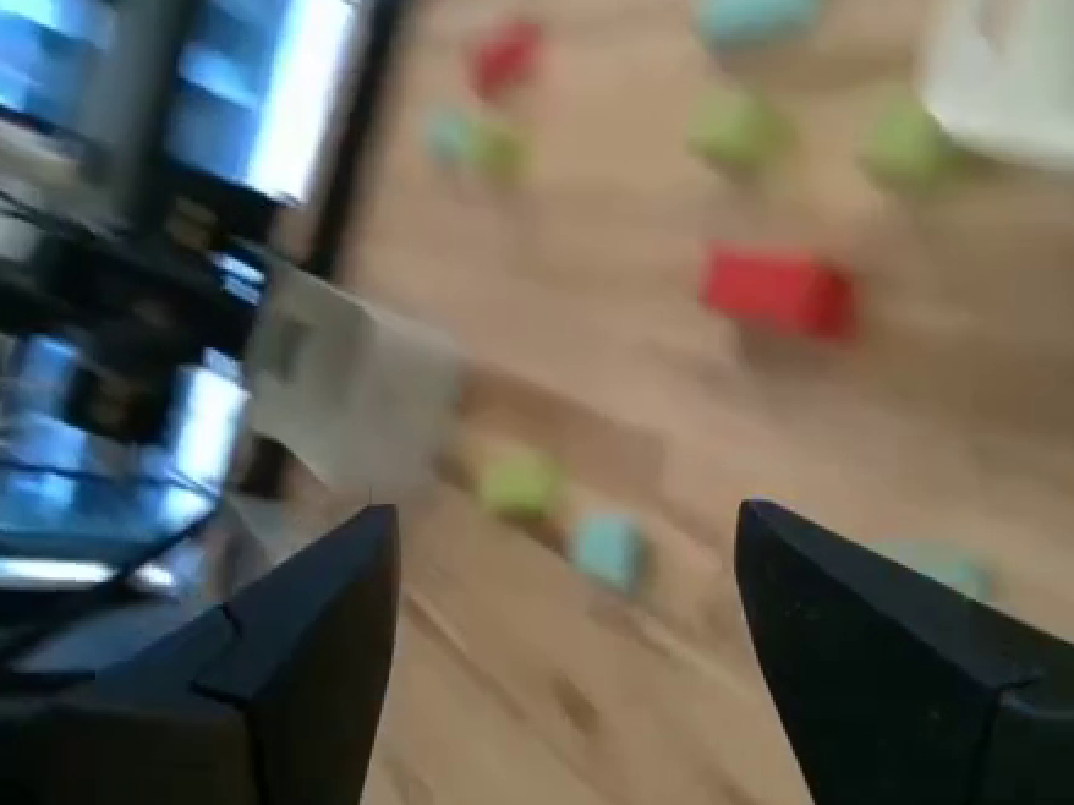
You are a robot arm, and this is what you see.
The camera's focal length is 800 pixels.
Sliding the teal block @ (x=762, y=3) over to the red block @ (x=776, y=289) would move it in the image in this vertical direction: down.
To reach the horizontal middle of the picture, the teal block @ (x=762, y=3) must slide left.
